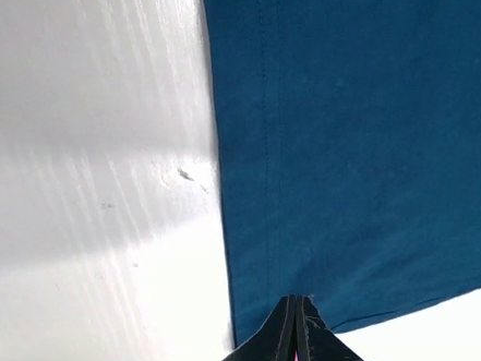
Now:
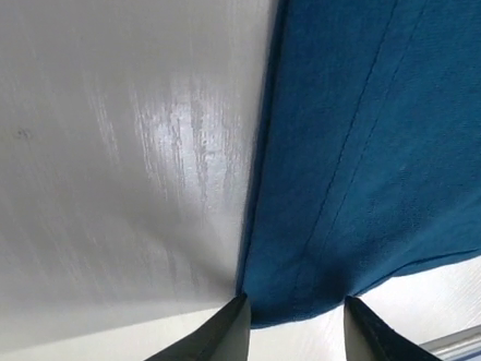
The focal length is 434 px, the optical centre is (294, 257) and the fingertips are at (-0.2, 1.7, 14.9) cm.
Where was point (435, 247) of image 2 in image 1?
[361, 308]
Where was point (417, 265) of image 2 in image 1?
[353, 322]
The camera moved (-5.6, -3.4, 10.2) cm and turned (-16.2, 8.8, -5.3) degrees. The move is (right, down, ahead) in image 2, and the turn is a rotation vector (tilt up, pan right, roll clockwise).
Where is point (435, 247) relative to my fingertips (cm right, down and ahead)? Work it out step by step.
Match in image 1: (361, 308)
Lens distortion: small
Without the rotation = (361, 308) rotated by (16.2, -8.8, 5.3) degrees = (294, 187)
Shift in x = 294 − 435 = -141 px
Pixels from centre = 294 − 294 = 0 px
Depth = (focal length × move right − pixels from centre × move ahead) ÷ shift = (434 × (-5.6) − 0 × 10.2) ÷ (-141) = (-2430.4 − 0) ÷ (-141) = -2430.4 ÷ (-141) = 17.2 cm
Right of the camera = (x − centre x) × depth ÷ focal length = (435 − 294) × 17.2 ÷ 434 = 5.6 cm
Down from the camera = (y − centre y) × depth ÷ focal length = (247 − 257) × 17.2 ÷ 434 = -0.4 cm
From the fingertips = (right, down, depth) − fingertips = (5.6, -0.4, 17.2) − (-0.2, 1.7, 14.9) = (5.8, -2.1, 2.3) cm
Between the fingers? no
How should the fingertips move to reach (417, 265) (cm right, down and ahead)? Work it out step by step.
Match in image 1: (353, 322)
Lens distortion: small
Without the rotation = (353, 322) rotated by (16.2, -8.8, 5.3) degrees = (285, 200)
Shift in x = 285 − 417 = -132 px
Pixels from centre = 285 − 294 = -9 px
Depth = (focal length × move right − pixels from centre × move ahead) ÷ shift = (434 × (-5.6) − (-9) × 10.2) ÷ (-132) = (-2430.4 − (-91.8)) ÷ (-132) = -2338.6 ÷ (-132) = 17.7 cm
Right of the camera = (x − centre x) × depth ÷ focal length = (417 − 294) × 17.7 ÷ 434 = 5.0 cm
Down from the camera = (y − centre y) × depth ÷ focal length = (265 − 257) × 17.7 ÷ 434 = 0.3 cm
From the fingertips = (right, down, depth) − fingertips = (5.0, 0.3, 17.7) − (-0.2, 1.7, 14.9) = (5.2, -1.4, 2.8) cm
Between the fingers? no
